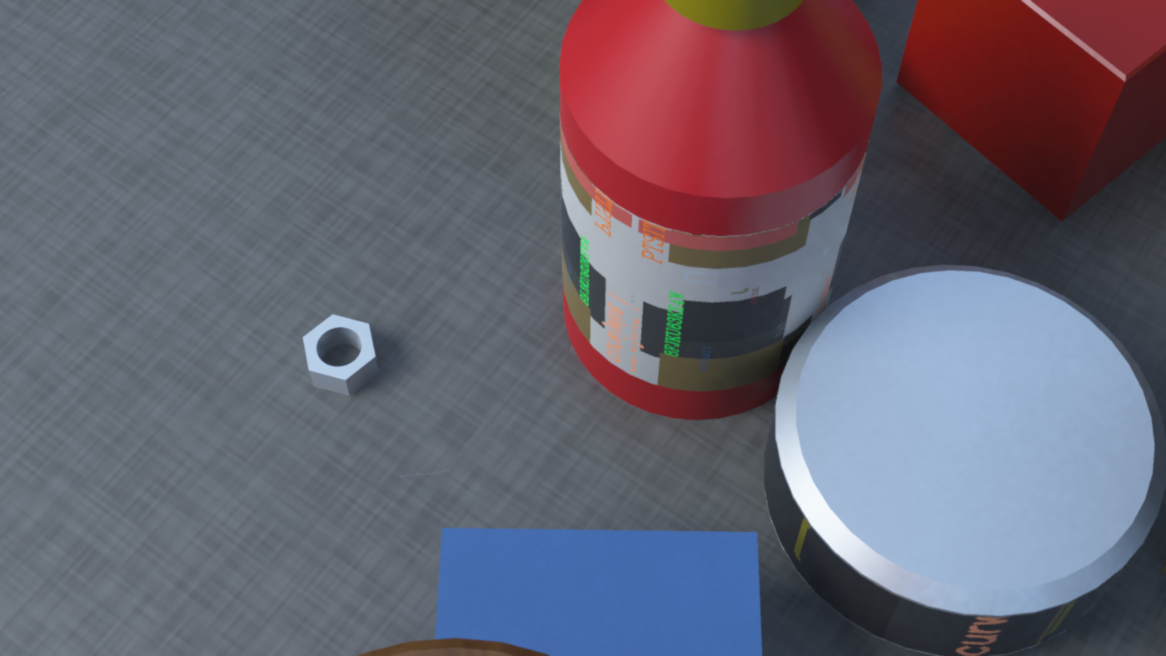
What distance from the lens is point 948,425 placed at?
36.2 centimetres

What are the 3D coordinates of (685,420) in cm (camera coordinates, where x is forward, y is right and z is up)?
(40.1, 2.5, -2.2)

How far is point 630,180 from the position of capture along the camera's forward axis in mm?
325

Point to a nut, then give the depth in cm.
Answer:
(331,338), 40.7 cm

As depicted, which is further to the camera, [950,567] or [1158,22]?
[1158,22]

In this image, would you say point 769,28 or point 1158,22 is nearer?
point 769,28

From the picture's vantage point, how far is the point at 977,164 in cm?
43.9

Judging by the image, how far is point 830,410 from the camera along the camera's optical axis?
0.364 metres

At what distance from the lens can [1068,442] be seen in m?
0.360

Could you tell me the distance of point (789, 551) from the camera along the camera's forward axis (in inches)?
14.81

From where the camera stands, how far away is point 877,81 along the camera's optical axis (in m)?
0.332

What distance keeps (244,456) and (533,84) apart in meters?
0.129

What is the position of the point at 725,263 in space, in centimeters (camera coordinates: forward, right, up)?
(34.0, 2.9, 1.3)

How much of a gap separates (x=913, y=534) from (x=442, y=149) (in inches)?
6.55

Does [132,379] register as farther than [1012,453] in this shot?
Yes

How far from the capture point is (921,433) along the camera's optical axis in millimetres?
361

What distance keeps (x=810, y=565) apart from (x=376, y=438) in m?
0.107

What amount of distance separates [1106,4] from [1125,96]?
0.022m
